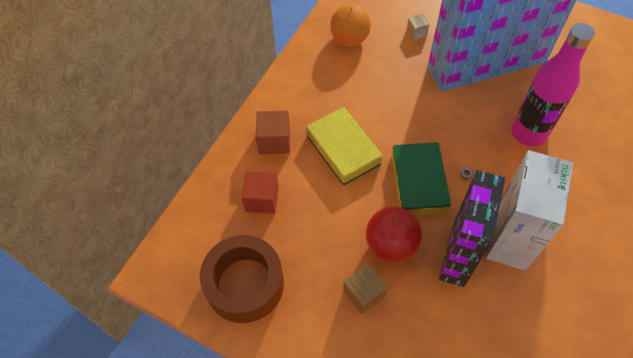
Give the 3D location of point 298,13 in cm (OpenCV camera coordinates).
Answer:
(-6.9, -62.2, 218.7)

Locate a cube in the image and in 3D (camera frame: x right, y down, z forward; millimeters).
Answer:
[365,289], at (66, 149, 787)

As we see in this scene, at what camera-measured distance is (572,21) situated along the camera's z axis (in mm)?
1081

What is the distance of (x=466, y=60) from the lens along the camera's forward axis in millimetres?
948

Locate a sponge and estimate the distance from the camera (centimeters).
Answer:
[420,178], 88.6 centimeters

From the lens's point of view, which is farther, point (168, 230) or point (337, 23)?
point (337, 23)

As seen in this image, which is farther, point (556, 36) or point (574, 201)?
point (556, 36)

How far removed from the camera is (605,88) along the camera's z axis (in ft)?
3.287

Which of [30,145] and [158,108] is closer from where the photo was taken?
[30,145]

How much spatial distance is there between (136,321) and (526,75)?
119.9 cm

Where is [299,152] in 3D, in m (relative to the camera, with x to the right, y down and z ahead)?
(-0.027, -0.043, 0.948)

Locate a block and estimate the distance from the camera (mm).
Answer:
(260, 192), 859 mm

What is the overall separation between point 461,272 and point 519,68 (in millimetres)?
427

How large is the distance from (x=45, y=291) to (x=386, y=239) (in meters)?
1.250

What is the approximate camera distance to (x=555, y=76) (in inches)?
32.04

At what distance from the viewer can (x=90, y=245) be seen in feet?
4.131

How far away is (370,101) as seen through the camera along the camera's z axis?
0.997m

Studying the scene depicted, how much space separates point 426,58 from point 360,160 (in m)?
0.266

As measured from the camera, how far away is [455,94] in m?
1.001

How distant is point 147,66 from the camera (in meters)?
1.178
